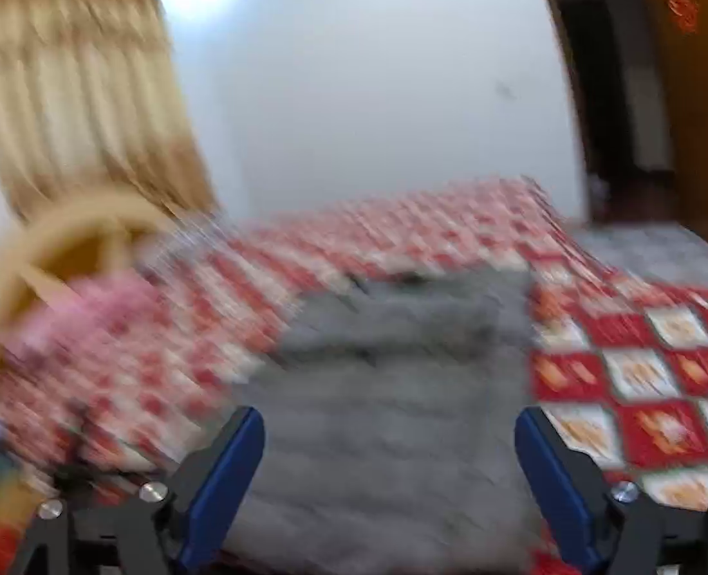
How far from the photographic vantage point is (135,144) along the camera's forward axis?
1827 mm

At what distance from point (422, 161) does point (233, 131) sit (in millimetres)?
1327

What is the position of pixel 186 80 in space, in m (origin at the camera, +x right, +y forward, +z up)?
(-1.137, 2.272, 1.397)

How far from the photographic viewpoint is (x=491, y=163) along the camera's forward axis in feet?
7.43

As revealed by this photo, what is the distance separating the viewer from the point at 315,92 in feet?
7.75

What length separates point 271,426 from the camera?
48.1cm

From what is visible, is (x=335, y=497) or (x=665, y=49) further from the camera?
(x=665, y=49)

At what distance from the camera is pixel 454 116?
7.260 ft

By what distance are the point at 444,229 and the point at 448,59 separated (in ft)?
5.17

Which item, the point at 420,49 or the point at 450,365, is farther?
the point at 420,49

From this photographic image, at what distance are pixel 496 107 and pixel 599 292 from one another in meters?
1.95

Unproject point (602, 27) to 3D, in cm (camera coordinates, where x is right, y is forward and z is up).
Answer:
(219.8, 258.4, 247.4)

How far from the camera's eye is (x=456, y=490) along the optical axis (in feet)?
1.01

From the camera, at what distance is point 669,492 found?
223mm

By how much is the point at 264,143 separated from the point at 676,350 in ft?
8.73

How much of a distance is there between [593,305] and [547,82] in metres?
2.06

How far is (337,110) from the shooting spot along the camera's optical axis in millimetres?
2381

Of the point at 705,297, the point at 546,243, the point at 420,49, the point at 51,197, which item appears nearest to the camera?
the point at 705,297

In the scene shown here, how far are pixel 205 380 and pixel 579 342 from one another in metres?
0.60

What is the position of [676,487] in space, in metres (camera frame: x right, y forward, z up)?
(0.269, 0.224, -0.166)

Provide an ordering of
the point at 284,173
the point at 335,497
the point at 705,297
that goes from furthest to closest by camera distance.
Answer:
the point at 284,173, the point at 705,297, the point at 335,497

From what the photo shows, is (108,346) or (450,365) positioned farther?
(108,346)

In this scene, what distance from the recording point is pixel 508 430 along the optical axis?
0.34 m
